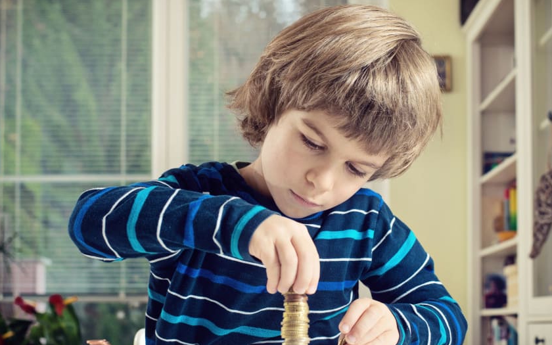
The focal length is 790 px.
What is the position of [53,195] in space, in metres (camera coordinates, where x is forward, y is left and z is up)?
(4.59, 1.29, -0.13)

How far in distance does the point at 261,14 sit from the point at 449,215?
1.58m

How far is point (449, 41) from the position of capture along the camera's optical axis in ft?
14.4

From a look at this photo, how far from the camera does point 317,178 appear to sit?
1.05 m

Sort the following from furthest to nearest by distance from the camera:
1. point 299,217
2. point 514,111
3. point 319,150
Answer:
point 514,111 > point 299,217 > point 319,150

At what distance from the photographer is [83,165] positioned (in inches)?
182

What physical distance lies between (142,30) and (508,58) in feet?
6.79

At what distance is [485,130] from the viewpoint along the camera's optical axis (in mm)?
4232

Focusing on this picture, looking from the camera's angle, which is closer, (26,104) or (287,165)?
(287,165)

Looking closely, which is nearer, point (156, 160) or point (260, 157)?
point (260, 157)

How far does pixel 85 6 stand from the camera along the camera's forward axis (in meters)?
4.65

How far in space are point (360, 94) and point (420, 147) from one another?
0.21 metres

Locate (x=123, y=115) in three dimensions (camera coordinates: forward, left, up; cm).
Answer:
(462, 89, 33)

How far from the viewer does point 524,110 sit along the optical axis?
10.9 ft

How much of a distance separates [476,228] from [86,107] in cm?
231

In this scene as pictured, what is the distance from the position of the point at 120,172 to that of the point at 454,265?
6.43 feet

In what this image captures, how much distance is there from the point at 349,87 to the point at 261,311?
0.39 metres

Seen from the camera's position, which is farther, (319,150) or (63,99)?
(63,99)

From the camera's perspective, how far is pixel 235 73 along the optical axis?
4.62 metres

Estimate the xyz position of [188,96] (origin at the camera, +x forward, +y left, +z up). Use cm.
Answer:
(463, 51, 44)

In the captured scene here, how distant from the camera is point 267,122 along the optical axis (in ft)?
4.12

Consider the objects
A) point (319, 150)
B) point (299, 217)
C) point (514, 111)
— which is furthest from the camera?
point (514, 111)

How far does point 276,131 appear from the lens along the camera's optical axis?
1.17 m
